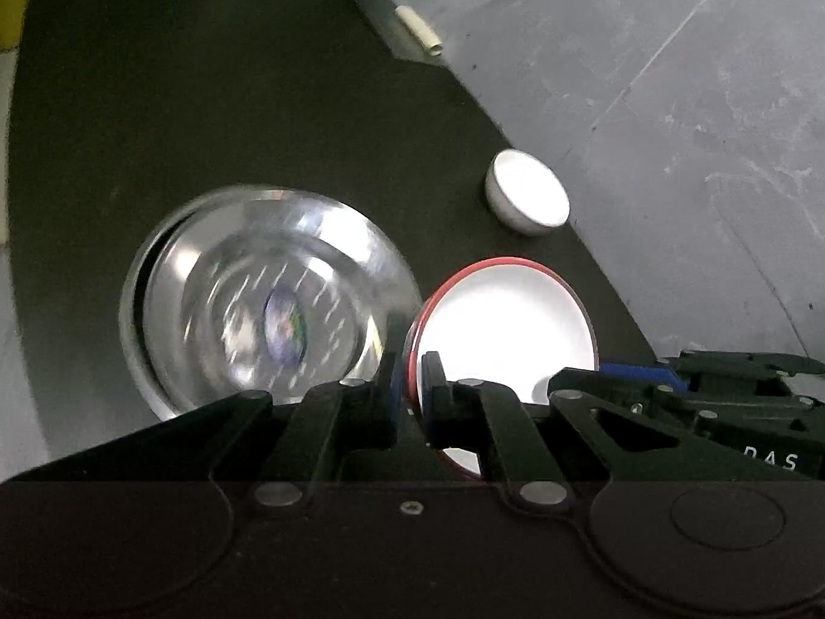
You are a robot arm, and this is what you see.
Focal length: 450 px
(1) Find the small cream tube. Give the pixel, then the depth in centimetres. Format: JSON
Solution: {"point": [421, 30], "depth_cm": 51.8}
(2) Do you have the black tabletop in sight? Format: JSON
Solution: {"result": true}
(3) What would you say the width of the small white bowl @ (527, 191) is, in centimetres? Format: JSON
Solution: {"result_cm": 8.4}
